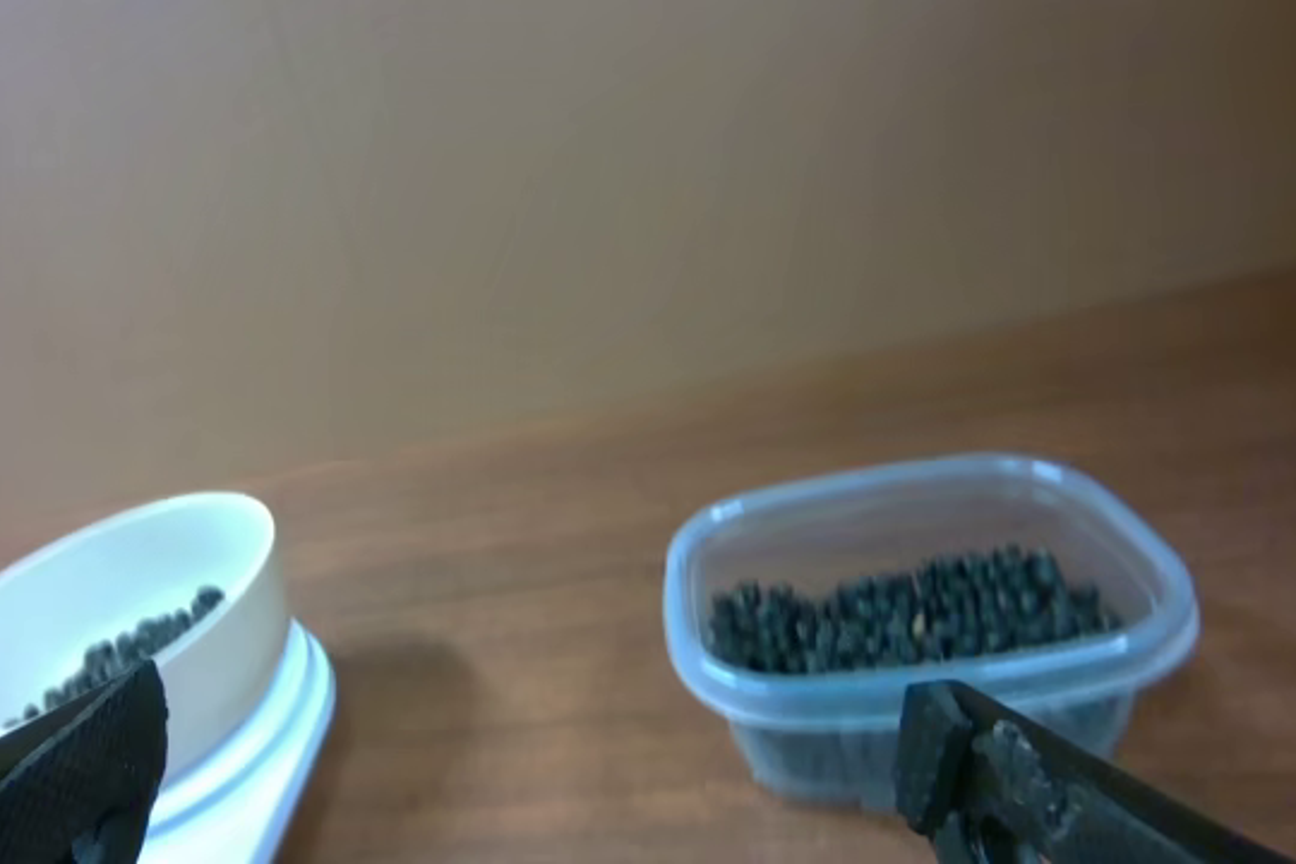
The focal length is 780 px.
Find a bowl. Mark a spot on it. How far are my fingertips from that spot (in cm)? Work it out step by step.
Where the fingertips would meet: pixel (542, 716), depth ≈ 9.5 cm
Bowl: pixel (817, 531), depth ≈ 32.3 cm
Ahead = object depth − fingertip depth = 32.3 − 9.5 = 22.8 cm
Right of the fingertips ≈ 11.4 cm
Down from the fingertips ≈ 0.7 cm
Distance = √(ahead² + right² + down²) = √(22.8² + 11.4² + 0.7²) = 25.5 cm
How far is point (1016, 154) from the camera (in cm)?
52.8
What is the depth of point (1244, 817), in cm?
23.9
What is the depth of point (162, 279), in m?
0.621
